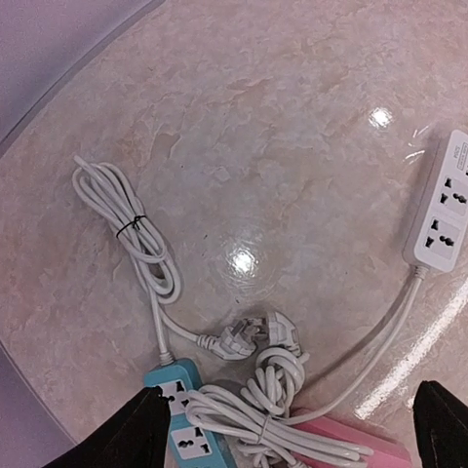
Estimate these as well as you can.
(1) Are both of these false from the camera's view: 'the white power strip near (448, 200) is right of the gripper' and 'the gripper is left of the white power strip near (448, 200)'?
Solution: no
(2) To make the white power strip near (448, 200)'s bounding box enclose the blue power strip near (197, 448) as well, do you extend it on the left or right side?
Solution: left
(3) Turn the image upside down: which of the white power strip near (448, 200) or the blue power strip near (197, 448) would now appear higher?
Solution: the blue power strip
